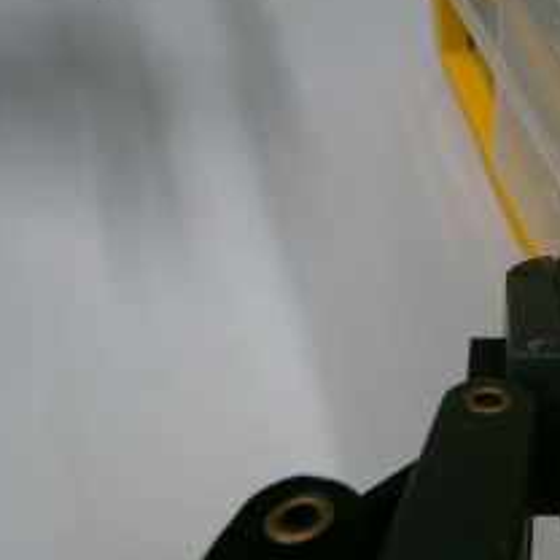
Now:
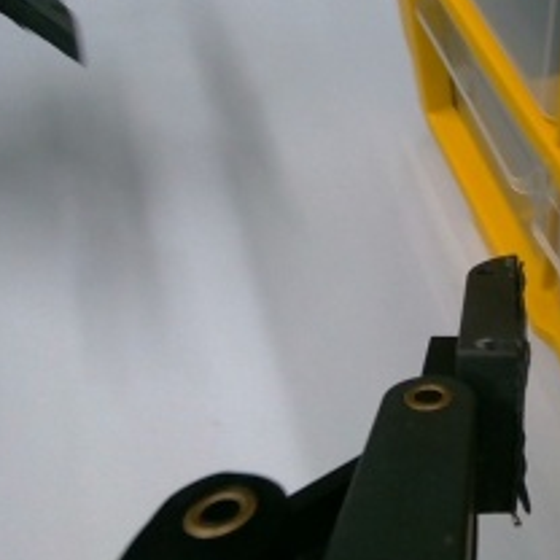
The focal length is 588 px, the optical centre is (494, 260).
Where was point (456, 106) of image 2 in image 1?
[472, 49]
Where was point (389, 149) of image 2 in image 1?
[403, 86]
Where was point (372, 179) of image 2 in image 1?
[387, 116]
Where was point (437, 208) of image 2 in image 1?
[449, 150]
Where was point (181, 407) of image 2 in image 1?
[203, 329]
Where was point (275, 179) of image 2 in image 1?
[290, 110]
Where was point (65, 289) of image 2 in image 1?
[86, 210]
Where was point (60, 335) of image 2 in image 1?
[84, 254]
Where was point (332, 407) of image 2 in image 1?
[345, 337]
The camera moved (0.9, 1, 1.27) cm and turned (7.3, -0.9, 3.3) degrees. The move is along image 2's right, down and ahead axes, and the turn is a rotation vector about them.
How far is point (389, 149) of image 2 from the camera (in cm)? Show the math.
Same point in image 1: (403, 86)
Lens distortion: small
With the camera's turn undone = (403, 86) rotated by (-7.3, 0.9, -3.3) degrees = (407, 170)
Shift in y = 170 − 149 = 21 px
Pixels from centre = 170 − 260 = -90 px
Depth = (focal length × move down − pixels from centre × move ahead) / shift = (588 × 1 − (-90) × 1.27) / 21 = (588 − (-114.3)) / 21 = 702.3 / 21 = 33.4 cm
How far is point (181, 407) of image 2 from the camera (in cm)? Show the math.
Same point in image 1: (203, 329)
Lens distortion: small
With the camera's turn undone = (203, 329) rotated by (-7.3, 0.9, -3.3) degrees = (214, 423)
Shift in x = 214 − 181 = 33 px
Pixels from centre = 214 − 494 = -280 px
Depth = (focal length × move right − pixels from centre × move ahead) / shift = (588 × 0.9 − (-280) × 1.27) / 33 = (529.2 − (-355.6)) / 33 = 884.8 / 33 = 26.8 cm
